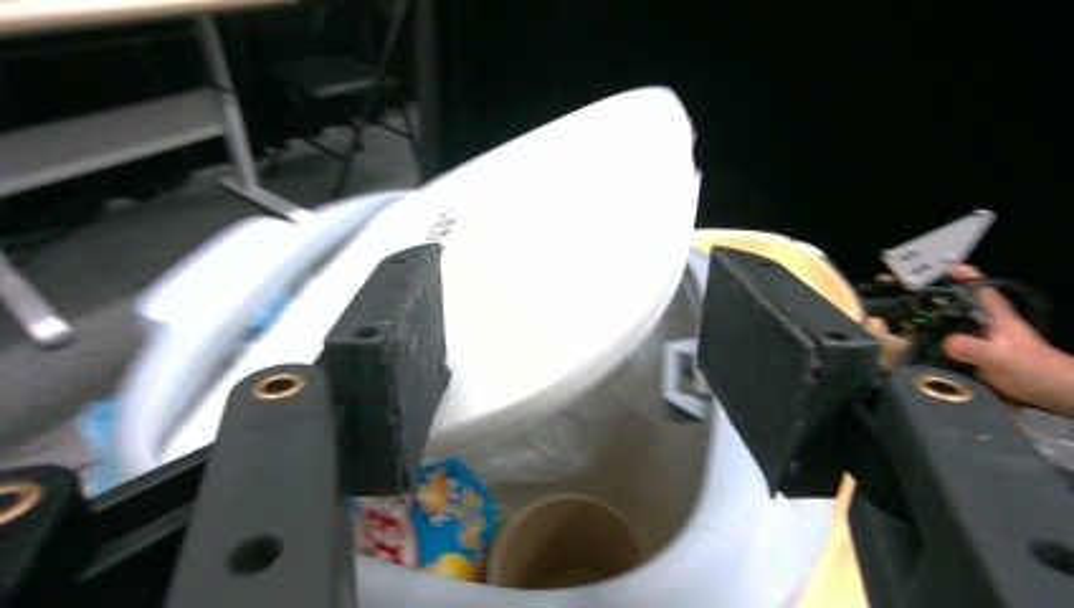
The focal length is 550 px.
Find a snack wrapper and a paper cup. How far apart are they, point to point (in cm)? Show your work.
Snack wrapper: pixel (404, 520), depth: about 24.6 cm
Paper cup: pixel (558, 553), depth: about 29.4 cm
Difference across the image: about 8.0 cm
Depth difference = 29.4 - 24.6 = 4.8 cm
Straight-line distance = sqrt(difference across the image^2 + depth difference^2) = sqrt(8.0^2 + 4.8^2) = 9.3 cm
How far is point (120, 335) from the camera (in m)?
1.43
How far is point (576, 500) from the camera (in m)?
0.28
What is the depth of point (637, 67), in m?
1.27
